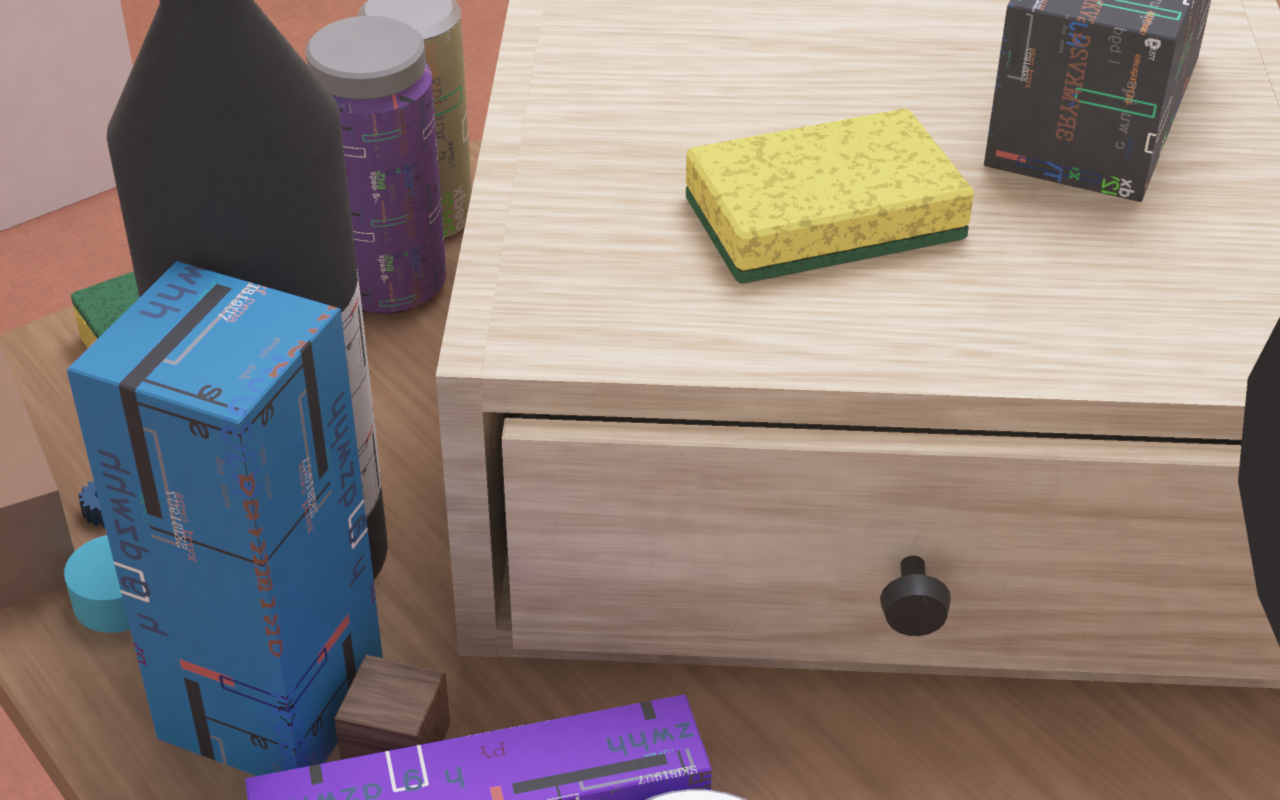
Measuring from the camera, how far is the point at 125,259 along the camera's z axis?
84.51 inches

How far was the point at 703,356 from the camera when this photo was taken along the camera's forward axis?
2.484 ft

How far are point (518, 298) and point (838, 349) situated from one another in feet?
0.426

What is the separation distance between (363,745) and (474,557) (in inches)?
3.48

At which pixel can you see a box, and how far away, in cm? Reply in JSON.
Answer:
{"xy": [1091, 89], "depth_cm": 81.1}

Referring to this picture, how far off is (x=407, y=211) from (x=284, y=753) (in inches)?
12.35

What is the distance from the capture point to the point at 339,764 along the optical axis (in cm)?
76.6

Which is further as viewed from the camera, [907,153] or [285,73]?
[907,153]

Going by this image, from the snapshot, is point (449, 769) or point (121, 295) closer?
point (449, 769)

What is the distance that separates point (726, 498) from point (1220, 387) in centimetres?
19.3

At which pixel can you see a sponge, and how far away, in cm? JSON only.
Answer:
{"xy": [826, 195], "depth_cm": 79.5}

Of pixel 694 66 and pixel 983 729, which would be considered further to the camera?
pixel 694 66

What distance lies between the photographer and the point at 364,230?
98.8cm

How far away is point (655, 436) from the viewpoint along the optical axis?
2.463 ft

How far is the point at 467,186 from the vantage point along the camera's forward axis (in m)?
1.071

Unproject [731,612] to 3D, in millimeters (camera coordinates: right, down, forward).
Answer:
(38, 88, 808)

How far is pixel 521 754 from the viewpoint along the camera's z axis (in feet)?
2.527

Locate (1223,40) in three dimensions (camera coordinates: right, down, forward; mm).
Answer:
(280, -172, 937)

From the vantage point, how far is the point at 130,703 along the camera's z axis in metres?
0.831
